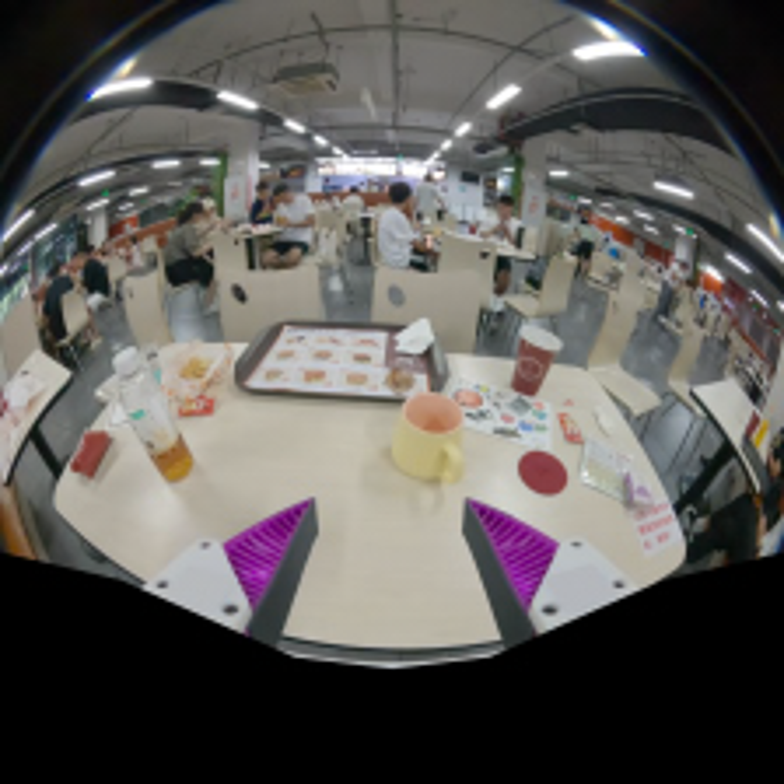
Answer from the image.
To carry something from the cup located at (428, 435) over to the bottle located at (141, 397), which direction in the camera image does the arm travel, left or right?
left
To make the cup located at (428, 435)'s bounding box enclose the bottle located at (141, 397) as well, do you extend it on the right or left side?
left
